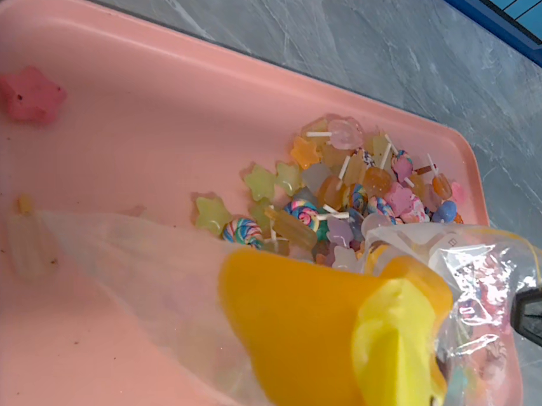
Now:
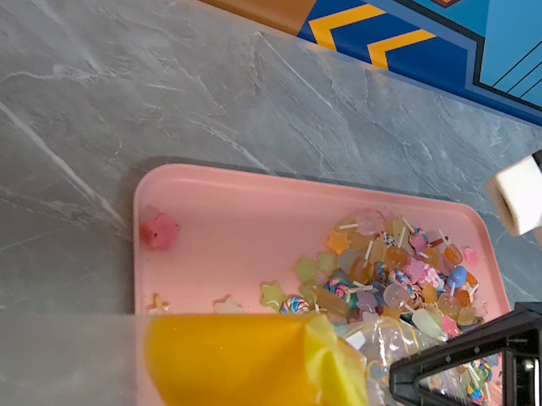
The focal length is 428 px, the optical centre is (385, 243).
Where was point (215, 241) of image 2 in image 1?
[125, 125]
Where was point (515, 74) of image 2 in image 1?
out of view
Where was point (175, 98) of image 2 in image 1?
out of view
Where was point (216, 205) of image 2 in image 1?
[130, 73]
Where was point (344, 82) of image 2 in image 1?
out of view
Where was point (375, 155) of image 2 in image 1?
[353, 52]
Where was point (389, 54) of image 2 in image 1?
out of view
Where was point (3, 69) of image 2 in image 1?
out of view
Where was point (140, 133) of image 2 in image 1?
out of view
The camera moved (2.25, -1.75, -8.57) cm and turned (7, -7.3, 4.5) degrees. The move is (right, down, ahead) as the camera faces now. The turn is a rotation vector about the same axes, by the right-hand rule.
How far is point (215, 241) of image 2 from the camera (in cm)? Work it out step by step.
In image 1: (125, 125)
Lens distortion: small, but non-square pixels can throw off triangulation
Estimated depth ≈ 32.5 cm
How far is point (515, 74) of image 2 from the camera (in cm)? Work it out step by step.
In image 1: out of view, so can't triangulate
Estimated depth ≈ 65.7 cm
